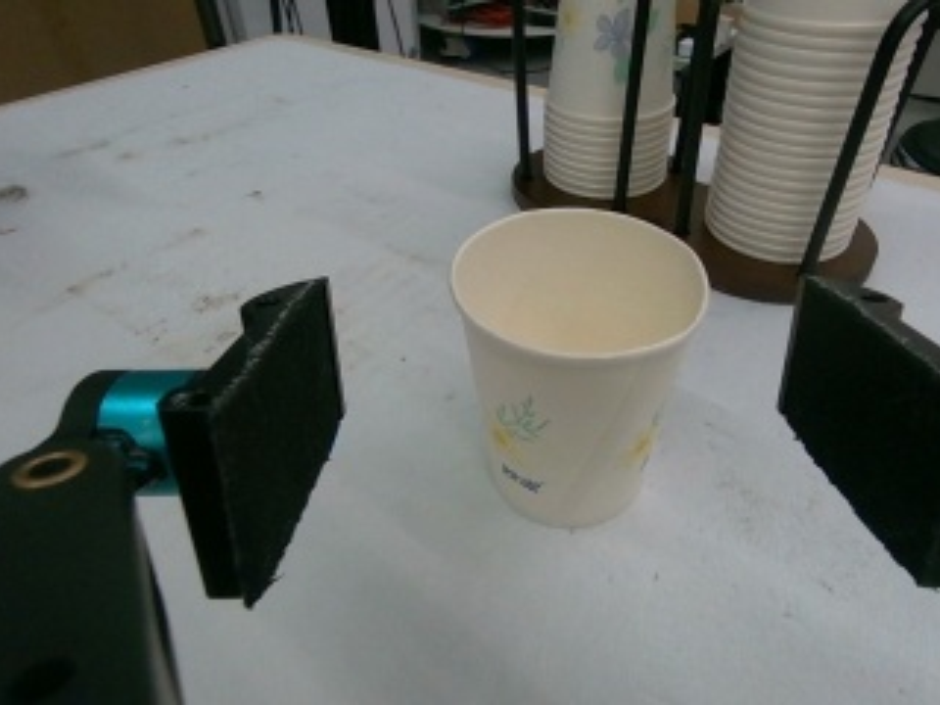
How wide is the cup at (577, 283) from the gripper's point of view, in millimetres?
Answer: Roughly 58 mm
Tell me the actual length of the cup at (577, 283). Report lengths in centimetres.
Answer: Roughly 9.5 cm
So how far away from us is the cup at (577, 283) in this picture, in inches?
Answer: Roughly 8.3 in
